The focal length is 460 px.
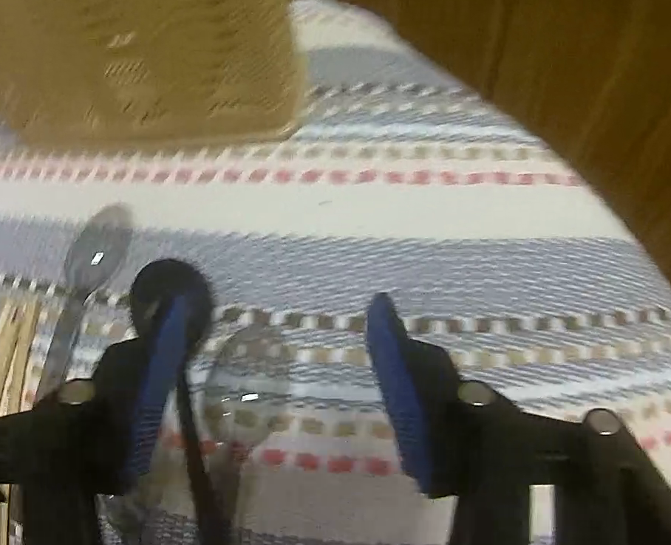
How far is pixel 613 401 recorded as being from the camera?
16.0cm

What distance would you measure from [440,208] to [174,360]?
13.5cm

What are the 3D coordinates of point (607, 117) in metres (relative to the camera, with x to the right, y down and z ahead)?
(0.354, -0.177, 0.482)

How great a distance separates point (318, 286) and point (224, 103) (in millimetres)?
96

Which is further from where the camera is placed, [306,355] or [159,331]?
[306,355]

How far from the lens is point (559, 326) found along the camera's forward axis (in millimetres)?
174

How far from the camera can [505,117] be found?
0.709 ft

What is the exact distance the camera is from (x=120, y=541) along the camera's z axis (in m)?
0.149

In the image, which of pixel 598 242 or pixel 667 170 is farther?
pixel 667 170

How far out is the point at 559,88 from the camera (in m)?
0.437

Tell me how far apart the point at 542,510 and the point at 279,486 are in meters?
0.103

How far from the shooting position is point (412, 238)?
194 millimetres

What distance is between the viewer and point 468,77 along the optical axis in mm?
422

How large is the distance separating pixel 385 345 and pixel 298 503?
0.284 feet

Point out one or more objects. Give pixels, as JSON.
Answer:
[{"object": "black spoon", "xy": [170, 286]}]

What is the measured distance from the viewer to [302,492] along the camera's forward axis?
0.519ft

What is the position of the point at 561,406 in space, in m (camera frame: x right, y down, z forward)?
(0.092, 0.057, 0.162)

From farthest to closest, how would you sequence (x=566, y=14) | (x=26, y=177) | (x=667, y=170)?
1. (x=667, y=170)
2. (x=566, y=14)
3. (x=26, y=177)
